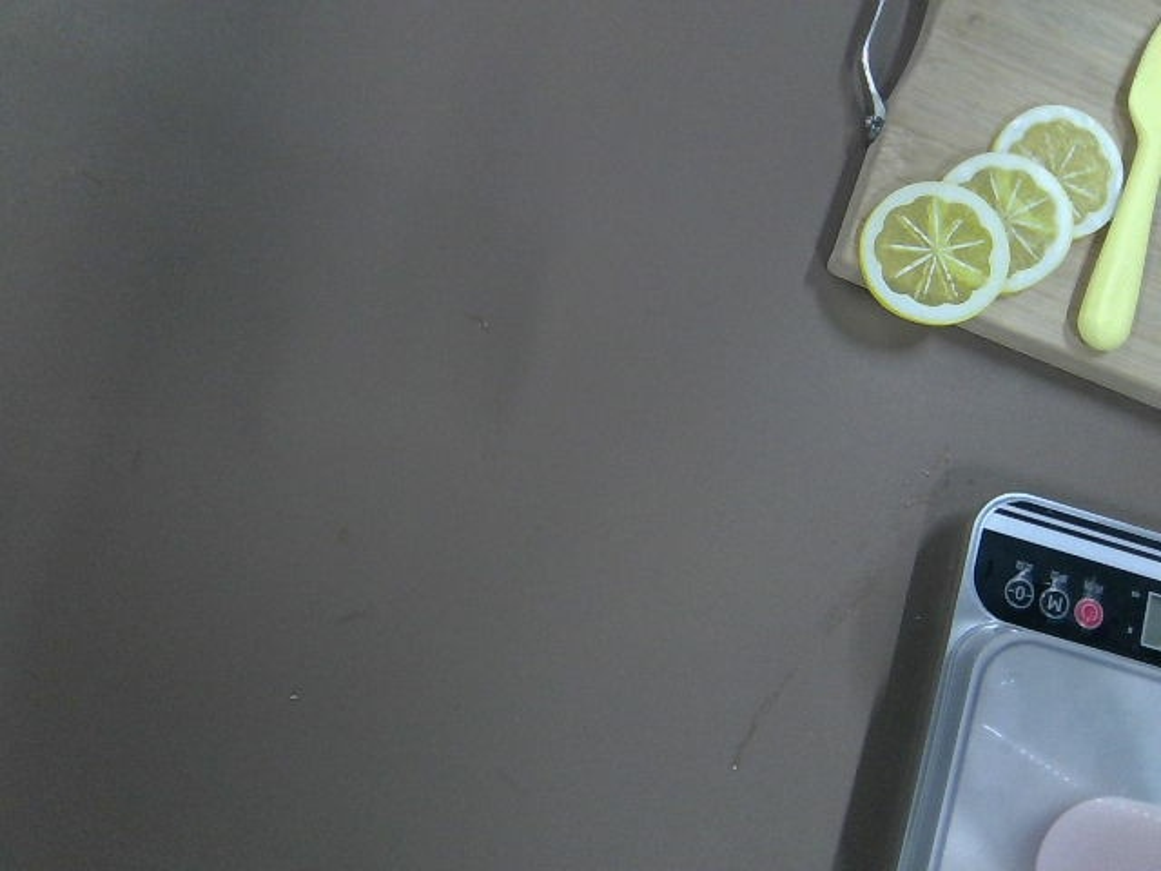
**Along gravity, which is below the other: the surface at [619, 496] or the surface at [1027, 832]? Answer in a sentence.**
The surface at [619, 496] is lower.

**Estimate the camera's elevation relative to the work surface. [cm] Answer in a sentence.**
The camera is at 33.2 cm.

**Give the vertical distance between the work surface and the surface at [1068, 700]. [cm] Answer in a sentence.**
It's 3.4 cm up.

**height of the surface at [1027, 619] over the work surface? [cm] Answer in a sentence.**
It's 2.1 cm up.

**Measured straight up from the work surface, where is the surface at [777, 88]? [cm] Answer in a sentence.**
It's 0.0 cm up.

